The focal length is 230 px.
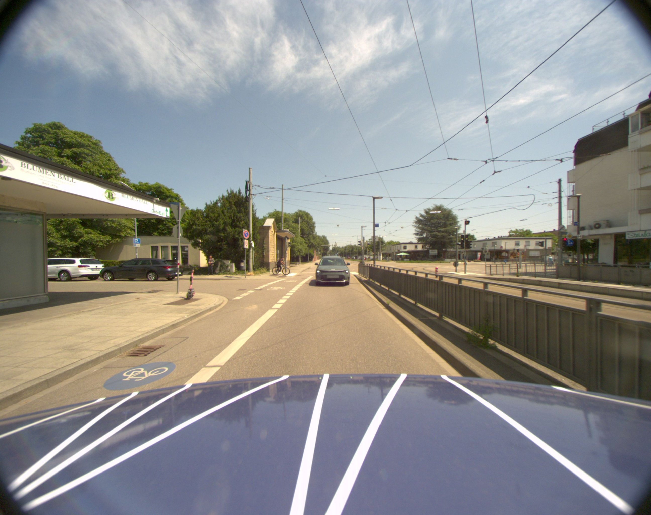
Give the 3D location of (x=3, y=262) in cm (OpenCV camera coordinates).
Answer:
(-855, 8, 605)

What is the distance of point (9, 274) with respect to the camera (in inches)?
242

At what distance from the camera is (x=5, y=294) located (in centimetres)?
607

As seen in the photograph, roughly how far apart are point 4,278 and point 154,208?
401 centimetres

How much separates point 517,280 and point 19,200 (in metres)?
21.2

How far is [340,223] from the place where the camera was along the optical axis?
50.3m

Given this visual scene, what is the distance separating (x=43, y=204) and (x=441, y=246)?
79717 millimetres

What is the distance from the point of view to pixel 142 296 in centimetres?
938

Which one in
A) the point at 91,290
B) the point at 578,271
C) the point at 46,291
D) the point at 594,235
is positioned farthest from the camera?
the point at 594,235

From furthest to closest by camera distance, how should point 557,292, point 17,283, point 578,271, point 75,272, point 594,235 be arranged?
point 594,235, point 75,272, point 578,271, point 557,292, point 17,283

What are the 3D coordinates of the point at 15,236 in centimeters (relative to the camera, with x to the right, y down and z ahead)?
(-851, -64, 626)

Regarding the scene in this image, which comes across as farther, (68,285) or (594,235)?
(594,235)

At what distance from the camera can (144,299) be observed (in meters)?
8.53

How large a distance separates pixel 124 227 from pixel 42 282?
787 inches

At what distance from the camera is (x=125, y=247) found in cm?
2288

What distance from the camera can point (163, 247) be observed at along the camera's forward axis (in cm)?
2325

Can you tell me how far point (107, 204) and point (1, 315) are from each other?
12.3 feet

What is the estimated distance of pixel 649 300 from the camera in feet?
25.9

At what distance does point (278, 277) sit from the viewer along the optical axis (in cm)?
1868

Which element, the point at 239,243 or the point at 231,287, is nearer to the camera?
the point at 231,287

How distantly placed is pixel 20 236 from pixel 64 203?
150 centimetres

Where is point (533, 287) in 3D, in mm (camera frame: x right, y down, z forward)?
(10274, 1362, 11391)
